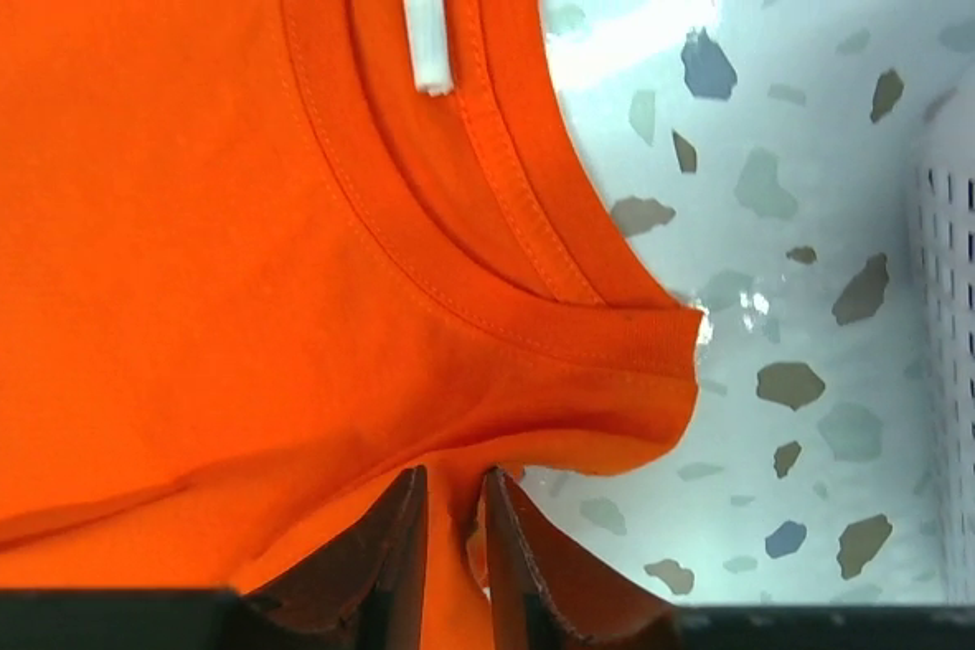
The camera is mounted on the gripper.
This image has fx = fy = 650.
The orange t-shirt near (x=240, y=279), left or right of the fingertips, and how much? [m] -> left: 0.070 m
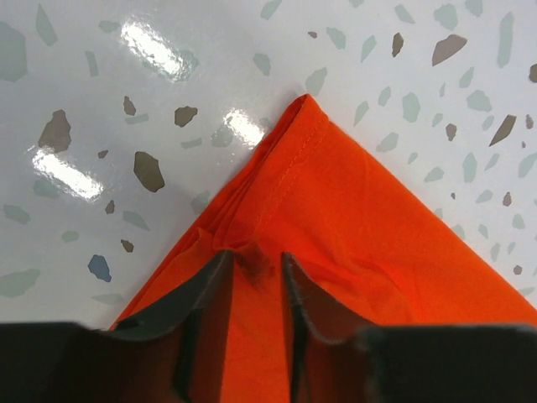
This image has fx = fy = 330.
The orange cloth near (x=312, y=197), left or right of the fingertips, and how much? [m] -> right: 0.030 m
